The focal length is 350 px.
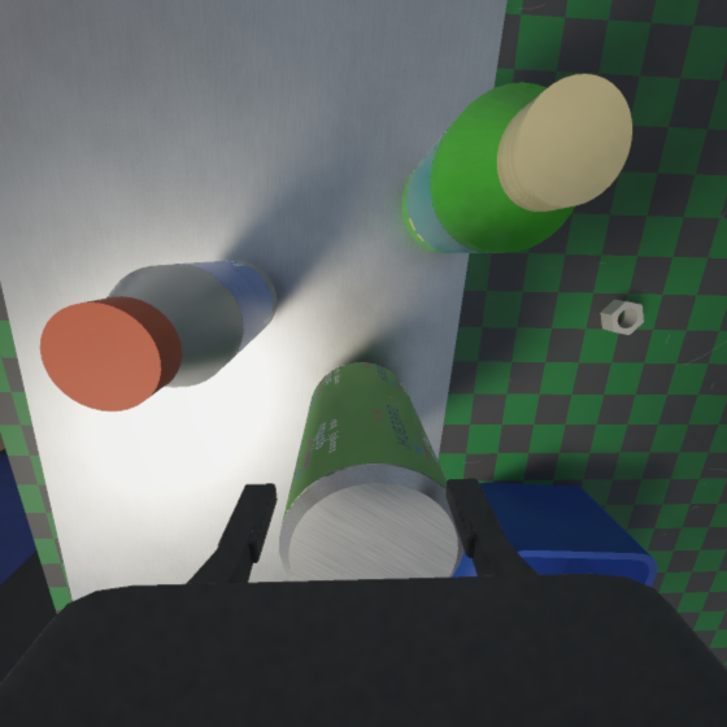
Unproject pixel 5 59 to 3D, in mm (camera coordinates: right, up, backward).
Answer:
(-175, 149, -173)

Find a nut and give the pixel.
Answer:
(628, 320)

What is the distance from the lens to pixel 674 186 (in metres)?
0.21

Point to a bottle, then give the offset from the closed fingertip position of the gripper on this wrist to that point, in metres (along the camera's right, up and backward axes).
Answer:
[156, 331], offset (-0.055, 0.049, 0.019)

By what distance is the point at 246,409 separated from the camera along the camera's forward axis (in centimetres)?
23.4

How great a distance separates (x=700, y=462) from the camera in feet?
0.88

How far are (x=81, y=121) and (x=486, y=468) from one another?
1.045 feet

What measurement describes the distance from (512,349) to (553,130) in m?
0.16

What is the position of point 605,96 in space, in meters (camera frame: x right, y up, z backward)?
(0.061, 0.067, -0.089)

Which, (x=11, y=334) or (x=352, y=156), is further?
(x=11, y=334)

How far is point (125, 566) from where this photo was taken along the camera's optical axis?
267mm

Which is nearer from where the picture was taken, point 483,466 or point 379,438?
point 379,438

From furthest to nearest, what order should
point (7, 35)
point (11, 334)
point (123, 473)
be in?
1. point (123, 473)
2. point (11, 334)
3. point (7, 35)

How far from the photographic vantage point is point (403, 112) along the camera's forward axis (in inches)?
7.41

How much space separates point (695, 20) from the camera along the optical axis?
0.18 metres

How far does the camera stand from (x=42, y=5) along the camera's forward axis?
0.17 meters

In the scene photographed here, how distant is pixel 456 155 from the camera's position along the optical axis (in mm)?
117

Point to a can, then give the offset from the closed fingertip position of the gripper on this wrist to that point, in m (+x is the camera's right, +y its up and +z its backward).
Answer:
[366, 487], offset (0.002, 0.001, 0.001)

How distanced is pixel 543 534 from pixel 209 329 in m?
0.22

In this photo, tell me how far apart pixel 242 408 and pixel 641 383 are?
0.27 meters
